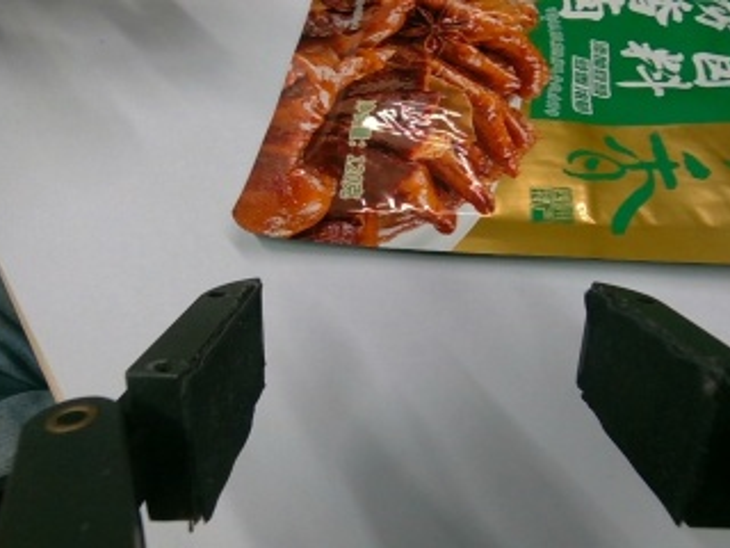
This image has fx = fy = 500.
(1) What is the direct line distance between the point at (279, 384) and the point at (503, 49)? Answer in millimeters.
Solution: Somewhere around 150 mm.
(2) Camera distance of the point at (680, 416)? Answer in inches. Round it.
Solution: Somewhere near 3 in.
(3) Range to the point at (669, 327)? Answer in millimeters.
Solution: I'd estimate 76 mm.
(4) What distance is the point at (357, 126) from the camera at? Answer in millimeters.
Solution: The point at (357, 126) sits about 180 mm away.
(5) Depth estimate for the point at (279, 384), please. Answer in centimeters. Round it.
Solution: Around 14 cm.
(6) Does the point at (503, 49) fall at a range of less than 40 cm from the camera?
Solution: yes
